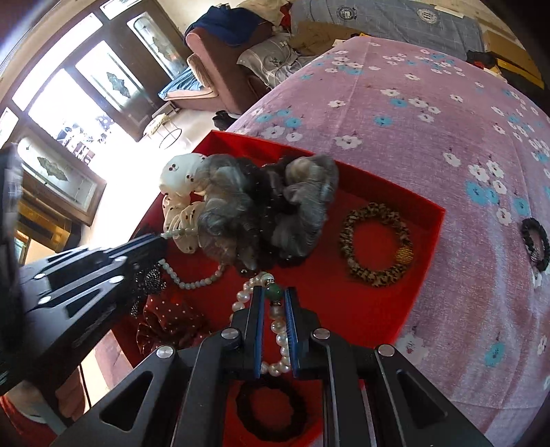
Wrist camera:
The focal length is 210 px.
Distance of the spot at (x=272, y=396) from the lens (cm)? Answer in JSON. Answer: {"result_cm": 12.0}
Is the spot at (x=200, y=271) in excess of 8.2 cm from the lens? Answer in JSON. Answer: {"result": true}
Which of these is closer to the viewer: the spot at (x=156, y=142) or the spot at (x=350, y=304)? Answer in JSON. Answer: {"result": "spot at (x=350, y=304)"}
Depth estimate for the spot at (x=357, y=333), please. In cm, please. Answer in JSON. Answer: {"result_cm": 12.2}
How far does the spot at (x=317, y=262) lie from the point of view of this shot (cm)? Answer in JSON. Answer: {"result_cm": 15.0}
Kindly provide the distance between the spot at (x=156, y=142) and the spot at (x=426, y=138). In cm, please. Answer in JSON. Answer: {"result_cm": 277.9}
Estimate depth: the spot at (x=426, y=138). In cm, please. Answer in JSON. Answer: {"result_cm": 16.1}
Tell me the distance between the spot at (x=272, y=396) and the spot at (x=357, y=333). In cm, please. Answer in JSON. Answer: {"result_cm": 7.6}
